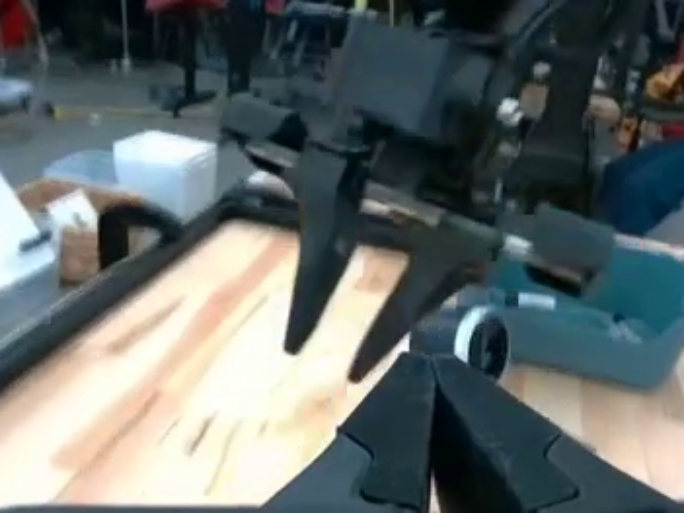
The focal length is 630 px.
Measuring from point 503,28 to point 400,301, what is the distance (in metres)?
0.126

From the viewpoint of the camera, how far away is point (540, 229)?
249mm

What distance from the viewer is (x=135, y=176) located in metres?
2.815

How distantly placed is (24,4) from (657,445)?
4.930m

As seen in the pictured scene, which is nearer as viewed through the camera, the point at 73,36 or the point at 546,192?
the point at 546,192

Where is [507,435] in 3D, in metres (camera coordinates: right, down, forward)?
(0.020, 0.021, 0.073)

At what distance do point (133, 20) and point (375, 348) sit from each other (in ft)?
17.265

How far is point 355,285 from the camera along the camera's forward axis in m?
0.641

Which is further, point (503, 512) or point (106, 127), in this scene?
point (106, 127)

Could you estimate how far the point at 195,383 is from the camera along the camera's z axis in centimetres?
47.5

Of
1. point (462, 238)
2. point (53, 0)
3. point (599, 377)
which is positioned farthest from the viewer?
point (53, 0)

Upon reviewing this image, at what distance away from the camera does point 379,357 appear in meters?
0.268

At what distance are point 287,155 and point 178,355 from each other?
266 millimetres

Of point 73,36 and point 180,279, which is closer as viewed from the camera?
point 180,279

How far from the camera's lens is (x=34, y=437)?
0.408 metres

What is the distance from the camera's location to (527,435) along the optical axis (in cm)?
7.3

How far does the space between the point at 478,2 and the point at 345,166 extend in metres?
0.087

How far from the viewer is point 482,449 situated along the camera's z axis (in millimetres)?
70

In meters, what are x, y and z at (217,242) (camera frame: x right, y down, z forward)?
(-0.137, -0.014, 0.708)

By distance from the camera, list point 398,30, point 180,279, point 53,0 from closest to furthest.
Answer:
point 398,30
point 180,279
point 53,0

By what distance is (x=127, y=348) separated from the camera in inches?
20.01

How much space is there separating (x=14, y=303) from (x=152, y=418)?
1859 millimetres

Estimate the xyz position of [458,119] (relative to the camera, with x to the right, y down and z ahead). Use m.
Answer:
(0.044, -0.051, 0.237)
